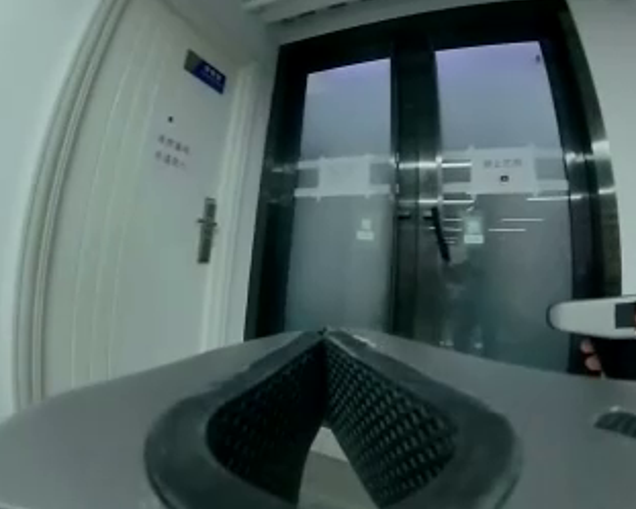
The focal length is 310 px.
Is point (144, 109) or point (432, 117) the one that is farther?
point (432, 117)

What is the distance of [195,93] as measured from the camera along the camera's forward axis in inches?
52.79

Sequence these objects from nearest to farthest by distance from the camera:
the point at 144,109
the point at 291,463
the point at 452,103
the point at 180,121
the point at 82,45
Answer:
the point at 291,463 < the point at 82,45 < the point at 144,109 < the point at 180,121 < the point at 452,103

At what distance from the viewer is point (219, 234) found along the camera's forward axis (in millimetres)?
1615

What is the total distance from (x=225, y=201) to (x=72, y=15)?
1.122 metres

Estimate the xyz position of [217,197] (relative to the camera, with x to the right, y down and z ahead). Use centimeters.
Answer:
(-54.4, -29.7, 159.9)

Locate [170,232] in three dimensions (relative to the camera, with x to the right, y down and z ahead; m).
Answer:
(-0.686, -0.086, 1.364)

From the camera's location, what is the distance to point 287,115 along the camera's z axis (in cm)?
192.7

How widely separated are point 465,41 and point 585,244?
4.271ft

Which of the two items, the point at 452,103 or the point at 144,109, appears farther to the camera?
the point at 452,103

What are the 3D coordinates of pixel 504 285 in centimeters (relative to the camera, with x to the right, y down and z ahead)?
(87.9, 17.6, 136.9)

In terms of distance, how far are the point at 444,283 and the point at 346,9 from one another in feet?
6.160

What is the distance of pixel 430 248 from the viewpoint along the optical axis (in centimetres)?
151.9

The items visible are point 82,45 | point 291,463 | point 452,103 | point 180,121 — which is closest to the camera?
point 291,463

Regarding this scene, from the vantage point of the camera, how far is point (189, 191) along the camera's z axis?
1427 mm

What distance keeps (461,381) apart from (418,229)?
1.547 meters

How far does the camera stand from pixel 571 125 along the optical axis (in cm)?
120.3

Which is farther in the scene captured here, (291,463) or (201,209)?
(201,209)

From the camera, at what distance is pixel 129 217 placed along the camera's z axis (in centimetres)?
116.3

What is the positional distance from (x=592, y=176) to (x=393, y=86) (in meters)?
1.175

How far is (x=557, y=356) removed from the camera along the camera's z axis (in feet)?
4.102

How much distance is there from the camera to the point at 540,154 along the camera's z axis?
128.9cm

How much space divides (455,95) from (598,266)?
1141 mm
